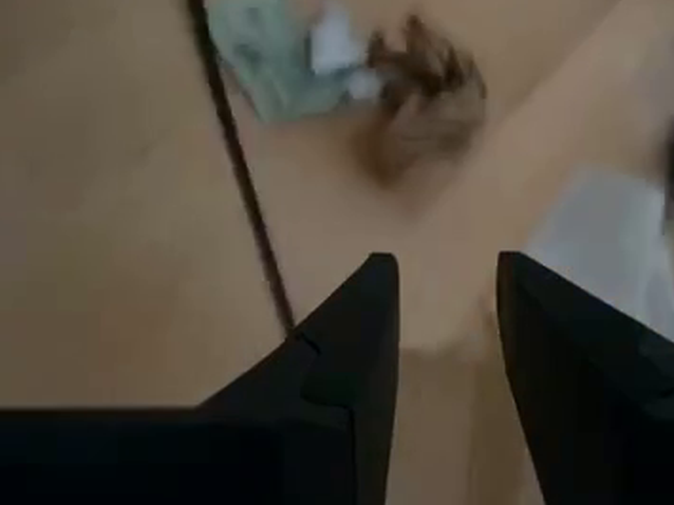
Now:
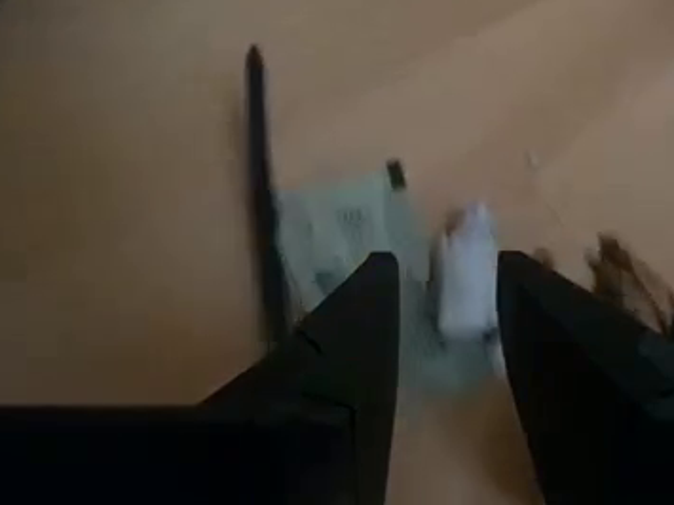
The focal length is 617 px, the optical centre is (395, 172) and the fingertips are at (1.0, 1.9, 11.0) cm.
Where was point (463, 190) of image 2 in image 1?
out of view
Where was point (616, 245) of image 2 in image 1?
[417, 19]
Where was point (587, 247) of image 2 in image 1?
[400, 22]
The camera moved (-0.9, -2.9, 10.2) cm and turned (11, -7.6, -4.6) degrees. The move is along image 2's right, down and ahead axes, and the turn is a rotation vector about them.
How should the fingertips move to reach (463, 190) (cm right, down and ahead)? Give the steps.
In image 1: out of view, so can't triangulate
Estimated depth: about 16.6 cm
Right of the camera = (x - centre x) * depth / focal length = (463 - 395) * 16.6 / 617 = 1.8 cm
Down from the camera = (y - centre y) * depth / focal length = (190 - 172) * 16.6 / 617 = 0.5 cm
Offset = (right, down, depth) - fingertips = (1.8, 0.5, 16.6) - (1.0, 1.9, 11.0) = (0.8, -1.4, 5.6) cm
Would closing now pinch that exact spot? no
